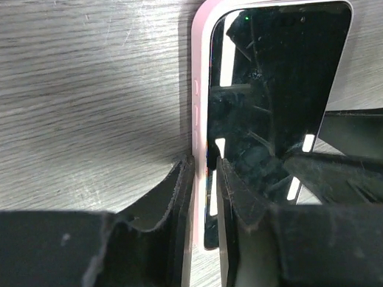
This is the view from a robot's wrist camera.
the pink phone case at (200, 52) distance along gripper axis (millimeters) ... 14
